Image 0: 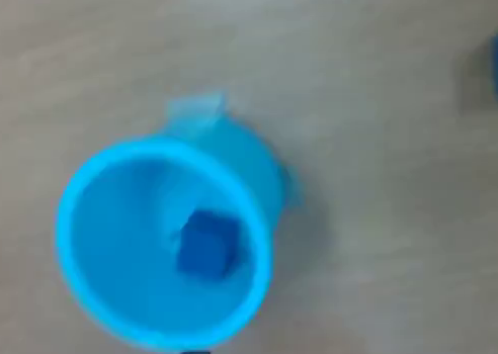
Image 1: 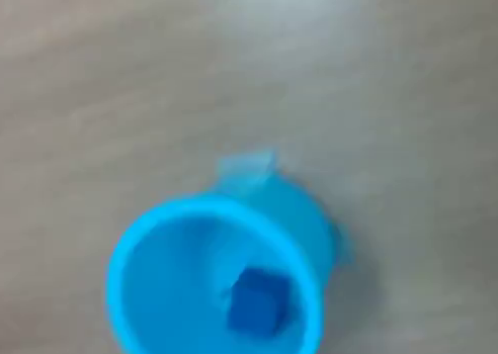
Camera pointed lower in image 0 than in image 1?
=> yes
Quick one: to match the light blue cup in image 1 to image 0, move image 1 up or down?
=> up
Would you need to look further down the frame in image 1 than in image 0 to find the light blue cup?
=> yes
